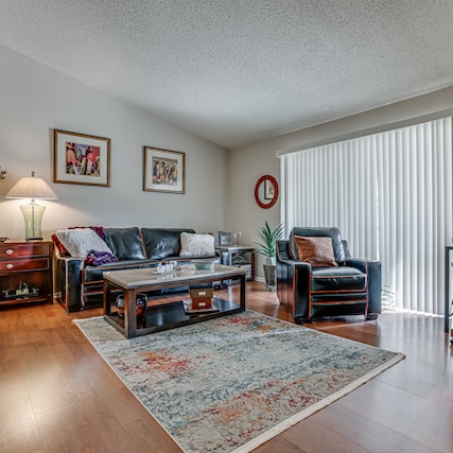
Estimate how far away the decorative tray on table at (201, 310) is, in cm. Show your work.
Endpoints: (182, 306), (219, 304)
Real span ≈ 37.7 cm
Span in pixels = √((219 - 182)² + (306 - 304)²) = 37 px
Focal length ≈ 320 px
Distance from the camera = focal length · real span / span in pixels = 320 · 37.7 / 37 = 326.1 cm
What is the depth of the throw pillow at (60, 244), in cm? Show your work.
Endpoints: (52, 234), (68, 257)
Real span ≈ 34.6 cm
Span in pixels = √((68 - 52)² + (257 - 234)²) = 28 px
Distance from the camera = focal length · real span / span in pixels = 320 · 34.6 / 28 = 395.4 cm
